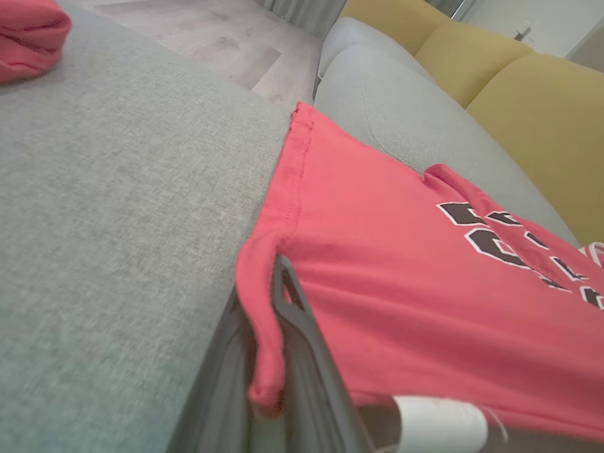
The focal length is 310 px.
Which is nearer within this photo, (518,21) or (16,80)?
(16,80)

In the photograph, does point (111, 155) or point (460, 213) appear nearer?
point (111, 155)

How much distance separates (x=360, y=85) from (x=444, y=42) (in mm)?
1604

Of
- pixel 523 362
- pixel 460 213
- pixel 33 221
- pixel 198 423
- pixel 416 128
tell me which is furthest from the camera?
pixel 416 128

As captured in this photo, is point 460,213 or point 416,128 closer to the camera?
point 460,213

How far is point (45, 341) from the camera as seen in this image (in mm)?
75

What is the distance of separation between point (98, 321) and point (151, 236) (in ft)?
0.126

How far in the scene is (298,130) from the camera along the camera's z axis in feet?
0.772

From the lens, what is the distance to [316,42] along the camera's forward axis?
2.934 metres

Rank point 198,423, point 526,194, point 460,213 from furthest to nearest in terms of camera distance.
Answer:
point 526,194 > point 460,213 > point 198,423

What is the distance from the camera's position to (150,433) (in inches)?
2.92

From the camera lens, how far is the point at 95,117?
0.484 ft

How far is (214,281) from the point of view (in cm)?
11.4

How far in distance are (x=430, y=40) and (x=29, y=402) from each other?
2731 mm

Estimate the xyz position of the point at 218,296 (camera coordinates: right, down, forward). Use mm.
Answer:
(-31, 26, 110)

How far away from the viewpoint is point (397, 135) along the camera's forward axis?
0.555 meters

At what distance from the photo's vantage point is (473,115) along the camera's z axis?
1376 millimetres

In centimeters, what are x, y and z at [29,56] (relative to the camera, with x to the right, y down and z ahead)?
(-13.7, -8.7, 14.0)

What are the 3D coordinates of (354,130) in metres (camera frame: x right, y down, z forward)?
(0.095, -0.175, 0.586)

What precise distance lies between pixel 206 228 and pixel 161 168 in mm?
41

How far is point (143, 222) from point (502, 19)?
282.7 cm

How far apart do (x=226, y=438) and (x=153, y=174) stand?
12.0cm

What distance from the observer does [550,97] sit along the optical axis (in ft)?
3.439
